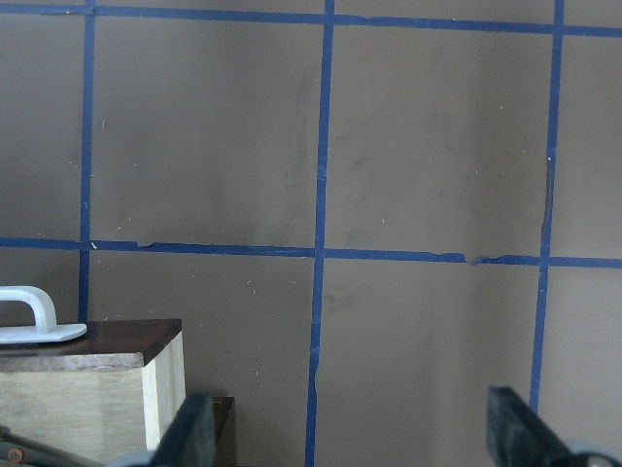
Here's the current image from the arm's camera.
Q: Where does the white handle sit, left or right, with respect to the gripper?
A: Left, as far as I can tell.
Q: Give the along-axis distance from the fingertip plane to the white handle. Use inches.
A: The white handle: 7.4 in.
